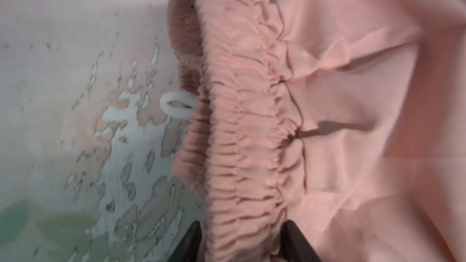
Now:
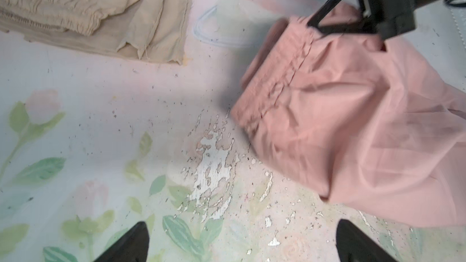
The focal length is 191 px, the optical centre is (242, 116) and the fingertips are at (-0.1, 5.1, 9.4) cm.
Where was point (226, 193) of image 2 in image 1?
[170, 206]
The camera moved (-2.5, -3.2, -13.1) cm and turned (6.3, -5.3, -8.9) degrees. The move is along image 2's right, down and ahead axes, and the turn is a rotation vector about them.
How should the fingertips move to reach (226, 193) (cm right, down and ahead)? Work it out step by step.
Same point in image 1: (170, 206)
Lens distortion: small
Without the rotation = (170, 206) rotated by (-6.3, 5.3, 8.9) degrees = (171, 218)
Disparity in x = 171 - 226 = -55 px
Pixels from centre = 171 - 242 = -71 px
Depth = (focal length * move right - pixels from centre * move ahead) / disparity = (191 * (-2.5) - (-71) * (-13.1)) / (-55) = (-477.5 - 930.1) / (-55) = -1407.6 / (-55) = 25.6 cm
Right of the camera ~ -2.1 cm
Down from the camera ~ 9.5 cm
Offset = (right, down, depth) - fingertips = (-2.1, 9.5, 25.6) - (-0.1, 5.1, 9.4) = (-2.0, 4.4, 16.2) cm
Would closing now pinch that exact spot? no
